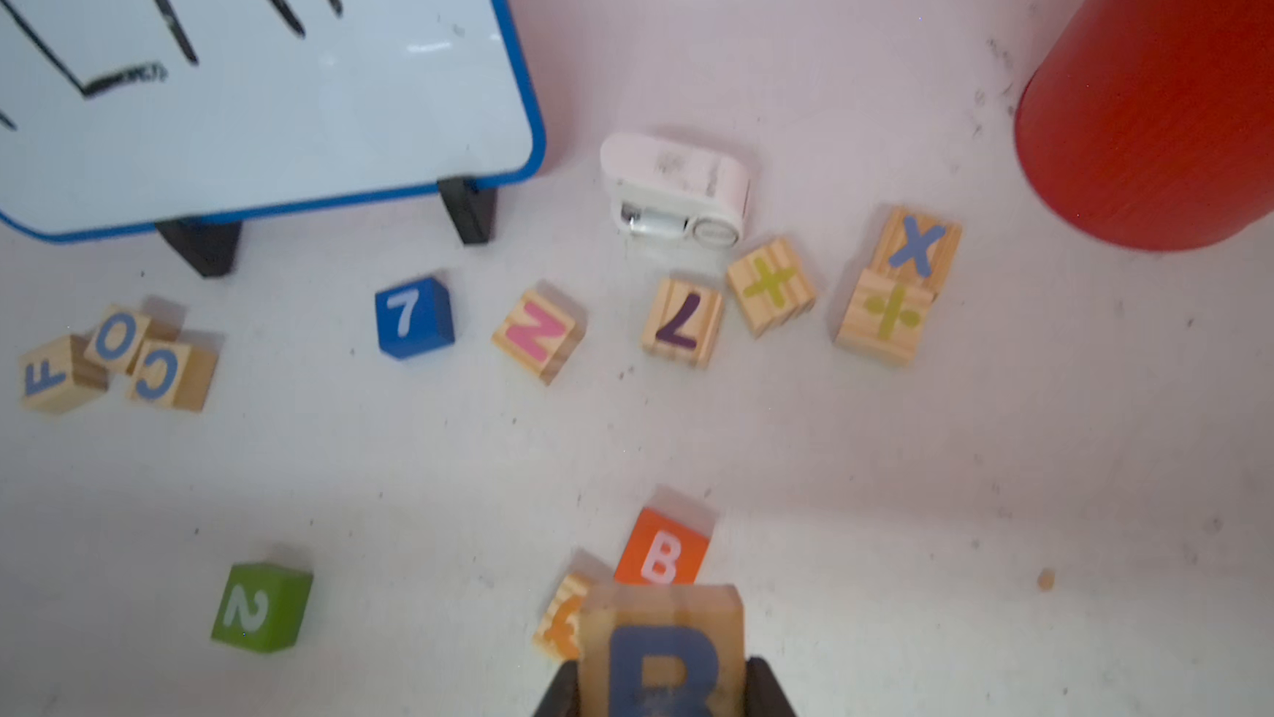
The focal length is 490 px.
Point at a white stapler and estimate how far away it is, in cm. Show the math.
Pixel: (680, 189)
Endpoints: (604, 178), (746, 203)
Size in pixels = √((746 − 604)² + (203 − 178)²) = 144 px
Actual size ≈ 6.1 cm
Depth = focal length × actual size / size in pixels = 490 × 6.1 / 144 = 20.8 cm
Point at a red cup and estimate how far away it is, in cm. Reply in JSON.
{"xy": [1211, 91], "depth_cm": 14.7}
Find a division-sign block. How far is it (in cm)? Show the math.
Pixel: (685, 317)
Endpoints: (673, 359), (694, 284)
Size in pixels = √((694 − 673)² + (359 − 284)²) = 78 px
Actual size ≈ 3.3 cm
Depth = focal length × actual size / size in pixels = 490 × 3.3 / 78 = 20.7 cm
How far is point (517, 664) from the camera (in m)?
0.210
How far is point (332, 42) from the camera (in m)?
0.202
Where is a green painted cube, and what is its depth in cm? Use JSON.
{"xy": [266, 591], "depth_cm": 21.7}
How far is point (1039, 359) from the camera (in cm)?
20.7
